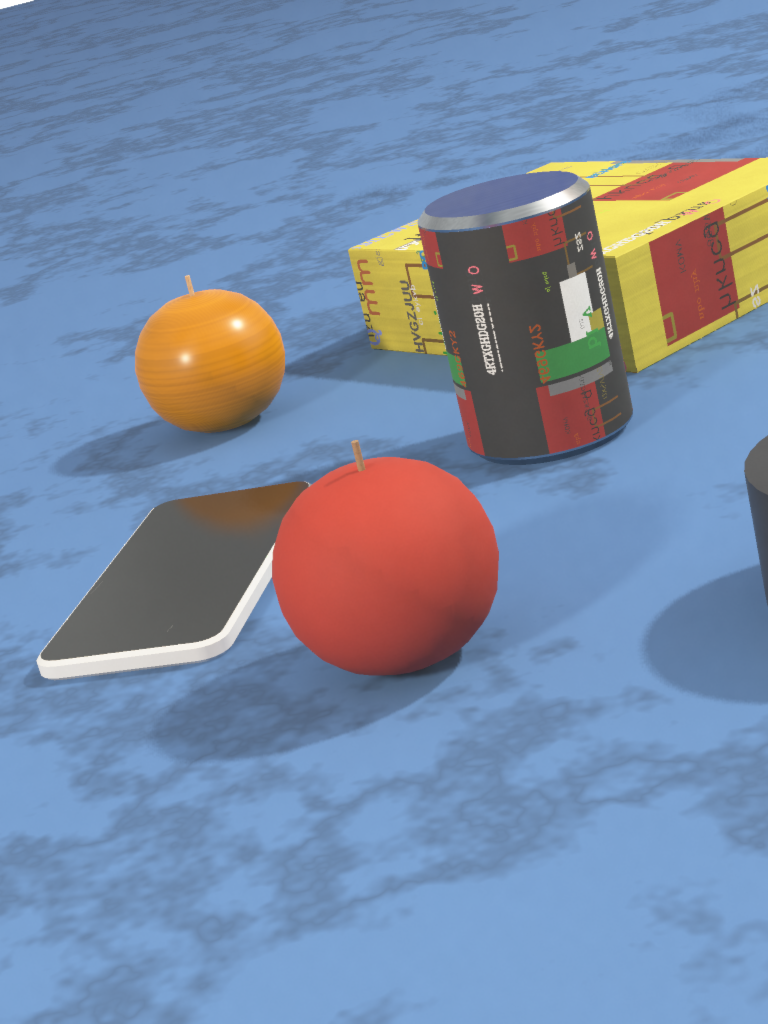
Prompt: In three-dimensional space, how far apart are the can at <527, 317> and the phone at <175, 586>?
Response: ~0.181m

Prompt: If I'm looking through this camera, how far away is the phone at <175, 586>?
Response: ~0.737m

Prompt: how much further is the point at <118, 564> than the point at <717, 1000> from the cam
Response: ~0.340m

